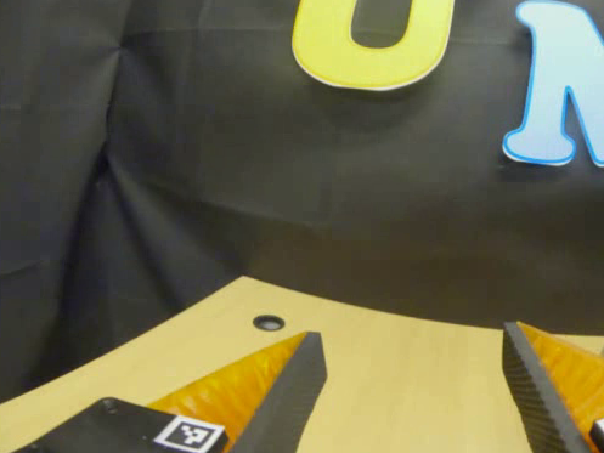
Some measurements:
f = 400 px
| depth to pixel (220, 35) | 78.6 cm. |
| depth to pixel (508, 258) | 64.8 cm. |
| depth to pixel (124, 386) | 48.4 cm. |
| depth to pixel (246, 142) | 80.6 cm. |
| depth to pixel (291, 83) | 73.9 cm. |
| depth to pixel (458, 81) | 60.9 cm. |
